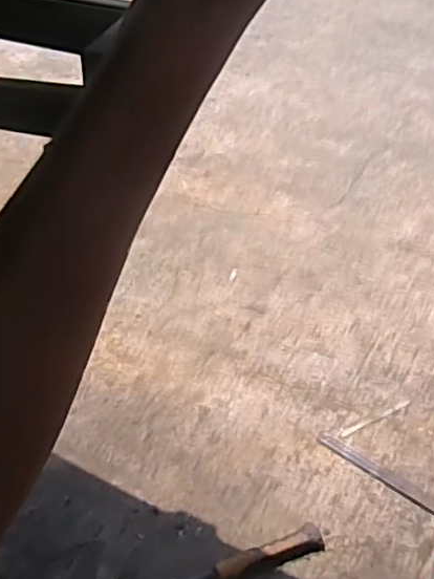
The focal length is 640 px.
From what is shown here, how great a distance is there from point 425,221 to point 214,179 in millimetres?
587

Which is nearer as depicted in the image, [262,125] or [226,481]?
[226,481]

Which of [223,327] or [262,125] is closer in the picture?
[223,327]

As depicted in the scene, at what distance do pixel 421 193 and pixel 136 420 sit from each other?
1.03m

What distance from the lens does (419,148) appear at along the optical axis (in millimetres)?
1953

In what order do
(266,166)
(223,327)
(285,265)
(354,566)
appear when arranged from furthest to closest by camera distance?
(266,166) → (285,265) → (223,327) → (354,566)

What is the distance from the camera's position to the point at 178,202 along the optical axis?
5.737 ft

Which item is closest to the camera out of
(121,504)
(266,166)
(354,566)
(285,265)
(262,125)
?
(354,566)

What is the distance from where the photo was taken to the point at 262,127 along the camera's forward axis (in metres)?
2.06

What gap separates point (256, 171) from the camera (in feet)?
6.08

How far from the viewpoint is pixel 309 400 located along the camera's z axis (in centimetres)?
125.9

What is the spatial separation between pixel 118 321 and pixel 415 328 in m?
0.66

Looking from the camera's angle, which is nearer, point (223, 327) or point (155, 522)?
point (155, 522)

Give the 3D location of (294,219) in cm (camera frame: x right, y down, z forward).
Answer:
(20.6, -18.3, 170.0)

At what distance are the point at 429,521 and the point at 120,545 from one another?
20.65 inches

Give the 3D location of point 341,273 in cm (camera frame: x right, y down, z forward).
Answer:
(30.2, -3.8, 154.1)

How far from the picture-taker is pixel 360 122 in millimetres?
2102

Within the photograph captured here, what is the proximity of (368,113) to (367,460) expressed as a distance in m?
1.35

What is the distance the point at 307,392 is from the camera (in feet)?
4.18

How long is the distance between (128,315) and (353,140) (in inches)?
38.86

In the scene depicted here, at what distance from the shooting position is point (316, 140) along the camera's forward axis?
2.01m

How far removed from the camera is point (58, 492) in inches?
44.74

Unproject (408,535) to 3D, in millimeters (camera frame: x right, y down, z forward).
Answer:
(323, 415, 1044)
